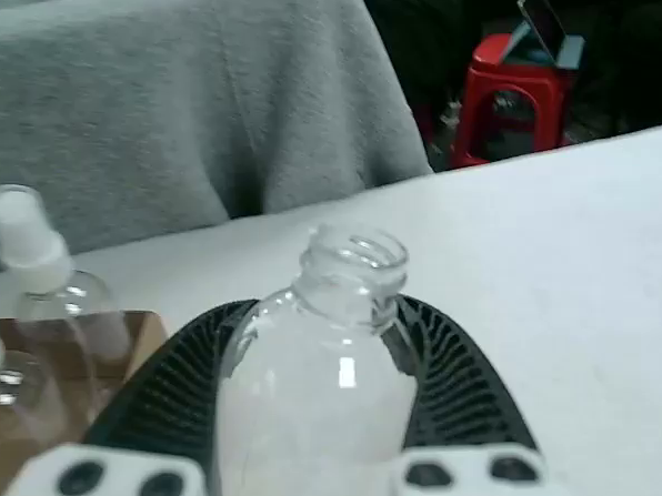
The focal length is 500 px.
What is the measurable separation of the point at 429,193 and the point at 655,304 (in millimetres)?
208

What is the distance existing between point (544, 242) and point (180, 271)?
29.8 cm

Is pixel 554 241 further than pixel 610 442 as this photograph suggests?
Yes

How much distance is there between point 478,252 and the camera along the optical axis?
0.404 metres

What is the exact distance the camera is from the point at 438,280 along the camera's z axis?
14.98 inches

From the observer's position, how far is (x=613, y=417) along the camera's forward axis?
0.912 ft

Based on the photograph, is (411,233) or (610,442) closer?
(610,442)

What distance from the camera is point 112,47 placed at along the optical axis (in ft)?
1.153

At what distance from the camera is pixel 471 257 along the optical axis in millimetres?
400

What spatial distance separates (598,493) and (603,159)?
1.242ft

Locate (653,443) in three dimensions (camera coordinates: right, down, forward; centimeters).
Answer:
(17.0, 10.3, 26.4)

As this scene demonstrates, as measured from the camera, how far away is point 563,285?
0.367m

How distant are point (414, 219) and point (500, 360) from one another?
0.167m

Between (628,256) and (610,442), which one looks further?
(628,256)

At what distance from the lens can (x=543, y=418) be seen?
0.281m

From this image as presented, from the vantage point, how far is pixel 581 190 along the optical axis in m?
0.472

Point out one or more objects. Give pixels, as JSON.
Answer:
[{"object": "clear bottle", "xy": [321, 403]}, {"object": "red stool", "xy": [508, 80]}]

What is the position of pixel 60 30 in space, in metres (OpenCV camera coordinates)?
(-0.186, -0.150, 0.346)
